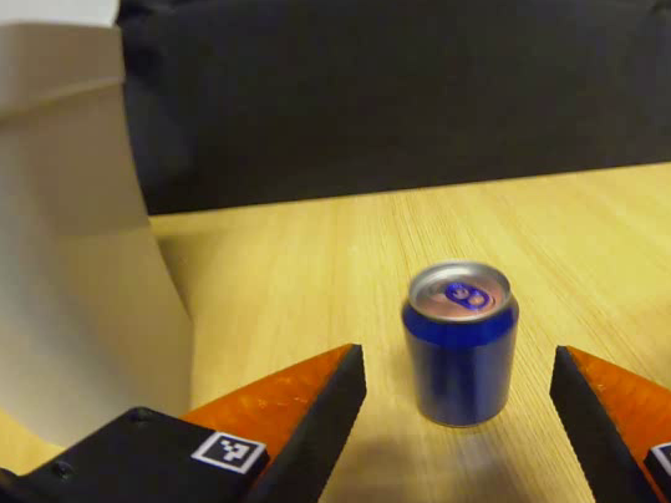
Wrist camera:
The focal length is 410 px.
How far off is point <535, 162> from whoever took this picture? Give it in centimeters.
54.9 centimeters

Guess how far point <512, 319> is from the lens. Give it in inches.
7.0 inches

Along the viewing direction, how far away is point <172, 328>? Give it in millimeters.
326 millimeters

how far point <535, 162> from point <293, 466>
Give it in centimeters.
60.5 centimeters

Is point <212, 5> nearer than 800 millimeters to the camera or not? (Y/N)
Y

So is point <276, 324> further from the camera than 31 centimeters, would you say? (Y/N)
Y

